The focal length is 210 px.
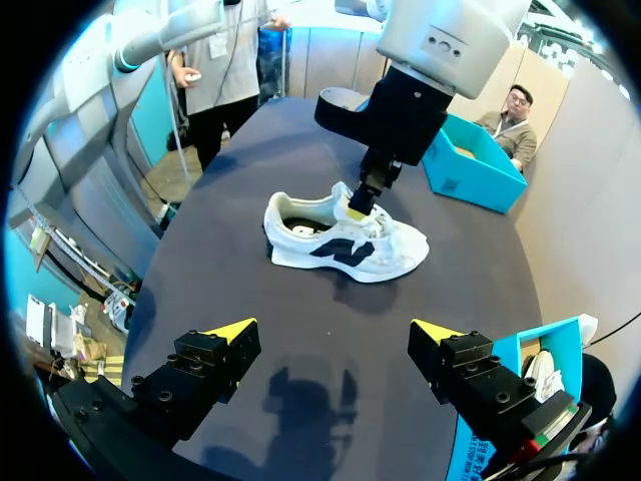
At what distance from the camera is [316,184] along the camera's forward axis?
0.49 meters

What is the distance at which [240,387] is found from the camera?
0.25 m

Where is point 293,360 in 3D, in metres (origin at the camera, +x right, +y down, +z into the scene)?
(-0.062, 0.173, 0.283)

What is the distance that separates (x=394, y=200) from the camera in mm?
485

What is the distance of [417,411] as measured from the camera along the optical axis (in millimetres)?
245

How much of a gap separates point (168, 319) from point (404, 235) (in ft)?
1.49

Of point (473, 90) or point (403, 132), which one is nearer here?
point (473, 90)

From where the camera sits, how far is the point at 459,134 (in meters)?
0.67

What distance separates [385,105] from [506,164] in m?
0.67

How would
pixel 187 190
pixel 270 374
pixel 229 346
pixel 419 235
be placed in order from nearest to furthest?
1. pixel 229 346
2. pixel 270 374
3. pixel 419 235
4. pixel 187 190

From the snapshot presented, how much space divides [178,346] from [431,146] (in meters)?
0.68

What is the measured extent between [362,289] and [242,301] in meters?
0.21

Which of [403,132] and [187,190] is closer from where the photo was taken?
[403,132]

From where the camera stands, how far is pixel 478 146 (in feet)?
2.16

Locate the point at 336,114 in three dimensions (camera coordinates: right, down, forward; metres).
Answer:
(0.001, -0.117, 0.161)

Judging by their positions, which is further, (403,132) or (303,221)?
(303,221)

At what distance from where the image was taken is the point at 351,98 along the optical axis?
0.17m

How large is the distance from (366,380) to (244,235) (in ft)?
1.12

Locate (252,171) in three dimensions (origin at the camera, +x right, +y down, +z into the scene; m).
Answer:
(-0.212, -0.194, 0.496)

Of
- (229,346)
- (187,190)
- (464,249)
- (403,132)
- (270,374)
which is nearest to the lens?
(229,346)

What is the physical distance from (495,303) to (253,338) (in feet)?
1.59

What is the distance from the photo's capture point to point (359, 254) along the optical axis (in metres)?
0.33

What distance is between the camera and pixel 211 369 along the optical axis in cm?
6.2
